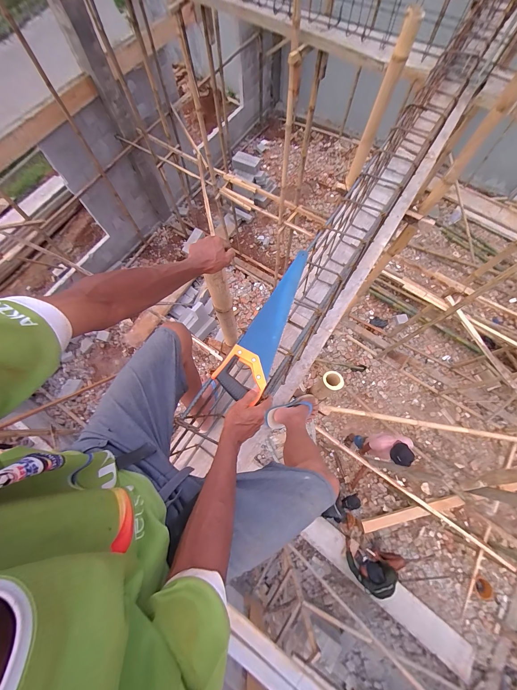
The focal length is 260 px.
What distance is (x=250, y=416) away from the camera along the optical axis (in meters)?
0.543

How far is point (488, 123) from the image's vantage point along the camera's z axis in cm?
113.7

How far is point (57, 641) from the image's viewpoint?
155 mm

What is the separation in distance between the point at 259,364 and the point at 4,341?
17.35 inches

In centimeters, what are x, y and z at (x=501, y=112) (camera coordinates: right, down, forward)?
(102.2, -97.7, 108.3)

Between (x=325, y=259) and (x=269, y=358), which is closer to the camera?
(x=269, y=358)

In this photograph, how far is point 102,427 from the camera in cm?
50.7

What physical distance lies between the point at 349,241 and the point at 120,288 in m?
1.255

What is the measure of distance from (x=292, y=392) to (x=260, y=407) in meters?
0.560

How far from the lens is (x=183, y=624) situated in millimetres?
269

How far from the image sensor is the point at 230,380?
59.1cm

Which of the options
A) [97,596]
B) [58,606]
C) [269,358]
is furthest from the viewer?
[269,358]

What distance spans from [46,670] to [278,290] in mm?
651

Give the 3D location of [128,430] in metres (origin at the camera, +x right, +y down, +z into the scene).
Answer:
(-0.261, 0.172, 0.516)

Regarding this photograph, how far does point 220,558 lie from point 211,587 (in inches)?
1.85

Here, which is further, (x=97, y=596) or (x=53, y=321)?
(x=53, y=321)

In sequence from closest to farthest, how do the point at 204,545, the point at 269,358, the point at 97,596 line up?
the point at 97,596 → the point at 204,545 → the point at 269,358

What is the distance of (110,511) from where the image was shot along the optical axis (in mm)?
300

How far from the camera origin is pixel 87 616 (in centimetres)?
17.4

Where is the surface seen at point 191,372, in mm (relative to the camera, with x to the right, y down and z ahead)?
(-205, 84, 786)

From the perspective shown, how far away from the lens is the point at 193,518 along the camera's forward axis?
1.300ft

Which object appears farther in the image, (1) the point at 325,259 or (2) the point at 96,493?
(1) the point at 325,259

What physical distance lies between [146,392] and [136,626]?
1.295 feet
